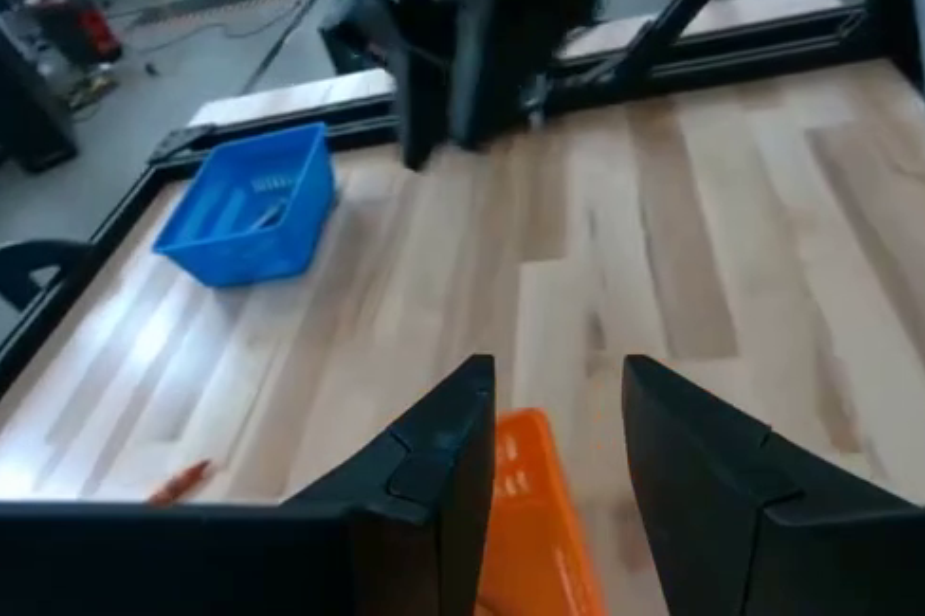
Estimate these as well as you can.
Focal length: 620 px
<question>Identify whether the end effector should move up or down in the wrist image to point at the orange basket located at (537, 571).</question>
<answer>down</answer>
<question>Compute the distance along the gripper's forward axis from the finger tips to the orange basket. Report lengths in m.</question>
<answer>0.126 m</answer>
